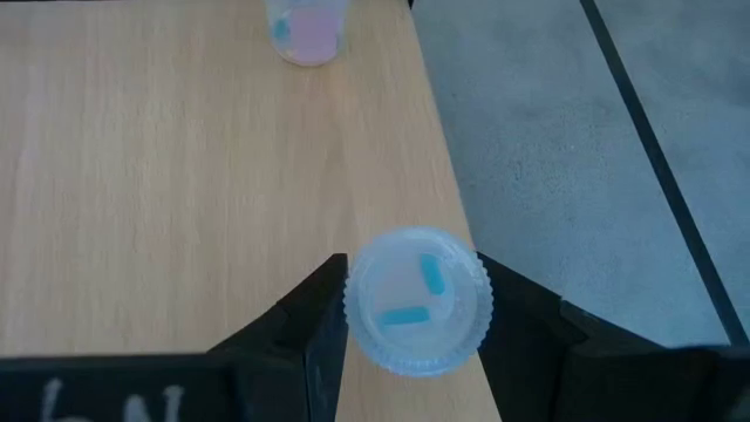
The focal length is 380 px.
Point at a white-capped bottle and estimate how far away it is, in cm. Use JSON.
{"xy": [417, 300], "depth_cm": 8.0}
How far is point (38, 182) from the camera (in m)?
0.145
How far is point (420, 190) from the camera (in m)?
0.165
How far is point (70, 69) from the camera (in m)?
0.161
